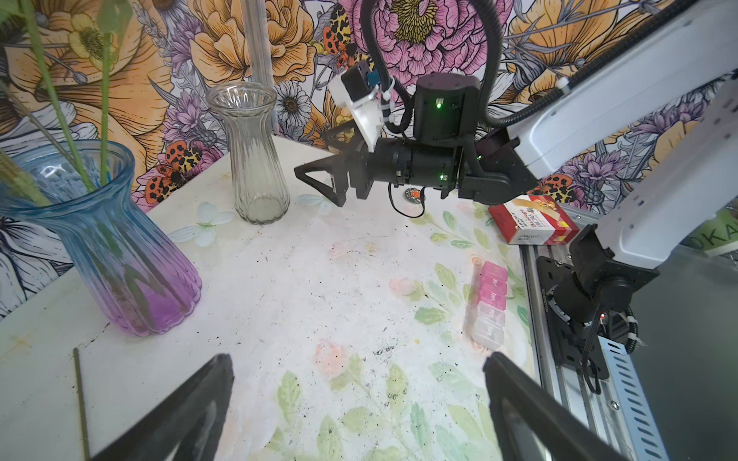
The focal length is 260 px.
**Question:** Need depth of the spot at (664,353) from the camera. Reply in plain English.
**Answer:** Seen from the camera, the spot at (664,353) lies at a depth of 41.0 cm.

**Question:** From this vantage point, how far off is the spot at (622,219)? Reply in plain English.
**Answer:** The depth of the spot at (622,219) is 32.0 cm.

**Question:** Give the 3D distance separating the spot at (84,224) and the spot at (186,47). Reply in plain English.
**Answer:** The distance separating the spot at (84,224) and the spot at (186,47) is roughly 42.9 cm.

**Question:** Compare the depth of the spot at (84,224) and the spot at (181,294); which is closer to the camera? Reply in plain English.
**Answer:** From the camera's viewpoint, the closer of the spot at (84,224) and the spot at (181,294) is the spot at (84,224).

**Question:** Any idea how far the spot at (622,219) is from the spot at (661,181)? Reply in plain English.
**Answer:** Measured in 3D, the distance from the spot at (622,219) to the spot at (661,181) is 5.6 cm.

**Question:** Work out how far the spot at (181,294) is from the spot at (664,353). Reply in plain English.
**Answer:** The straight-line distance between the spot at (181,294) and the spot at (664,353) is 73.0 cm.

